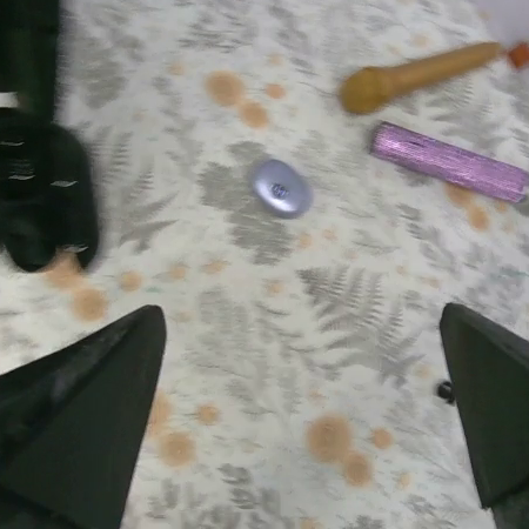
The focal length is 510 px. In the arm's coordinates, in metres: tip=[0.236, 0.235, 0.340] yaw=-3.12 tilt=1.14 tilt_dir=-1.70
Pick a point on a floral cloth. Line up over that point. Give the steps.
Floral cloth: at (305, 437)
Going straight down, the gripper lands at: (191, 357)
Error right in the image ≈ 0.108 m
Error up in the image ≈ -0.072 m
Image right, in the arm's axes = (cos(yaw), sin(yaw)) = (cos(-3.12), sin(-3.12)) = (-1.000, -0.022)
Image up, in the arm's axes = (-sin(yaw), cos(yaw)) = (0.022, -1.000)
Move = error right × image right + error up × image up = 0.108 × (-1.000, -0.022) + (-0.072) × (0.022, -1.000) = (-0.110, 0.070) m
New position = tip + move = (0.236, 0.235) + (-0.110, 0.070) = (0.126, 0.305) m
Length of the move = √((-0.110)² + 0.070²) = 0.130 m
Lined up before moving (within 0.02 m)? 0.130 ≥ 0.02, so no
